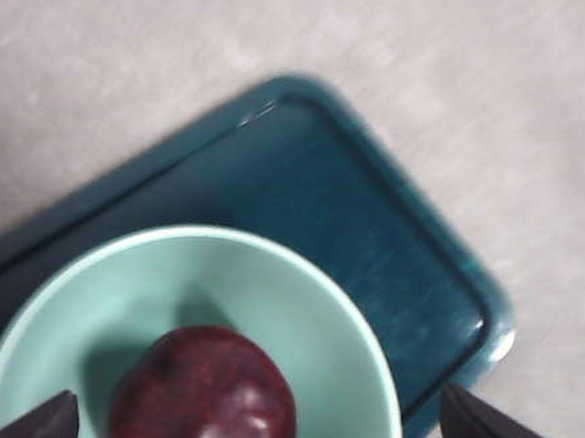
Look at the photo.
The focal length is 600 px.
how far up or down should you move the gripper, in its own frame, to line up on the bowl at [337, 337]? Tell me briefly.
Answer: Go 2.6 centimetres down.
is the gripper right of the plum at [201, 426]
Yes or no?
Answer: yes
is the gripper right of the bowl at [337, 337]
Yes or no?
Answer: no
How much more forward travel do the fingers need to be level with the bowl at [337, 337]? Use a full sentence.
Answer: Counting only the direction the gripper points, the bowl at [337, 337] is ahead of the jaw tips by 7.7 centimetres.
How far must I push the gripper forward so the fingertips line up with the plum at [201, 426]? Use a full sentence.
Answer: Moving straight along its axis, the tool tip reaches the level of the plum at [201, 426] after 4.1 centimetres.
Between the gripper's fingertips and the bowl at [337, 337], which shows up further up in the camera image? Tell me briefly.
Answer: In the camera image, the bowl at [337, 337] appears further up.
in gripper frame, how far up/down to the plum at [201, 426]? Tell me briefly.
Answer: Shift 3.5 centimetres down.
